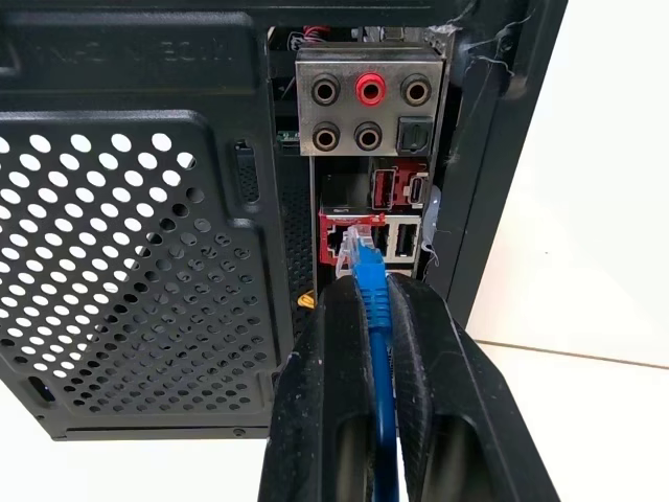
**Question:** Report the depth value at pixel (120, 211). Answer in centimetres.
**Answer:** approximately 12.6 centimetres

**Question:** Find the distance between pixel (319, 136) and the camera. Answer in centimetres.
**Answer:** approximately 11.3 centimetres

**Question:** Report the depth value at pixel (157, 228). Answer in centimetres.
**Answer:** approximately 13.1 centimetres

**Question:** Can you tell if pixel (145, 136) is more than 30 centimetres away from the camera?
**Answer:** nope

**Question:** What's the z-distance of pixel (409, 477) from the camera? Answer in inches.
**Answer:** approximately 2.6 inches

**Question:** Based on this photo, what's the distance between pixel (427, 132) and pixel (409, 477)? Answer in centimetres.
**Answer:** approximately 8.5 centimetres

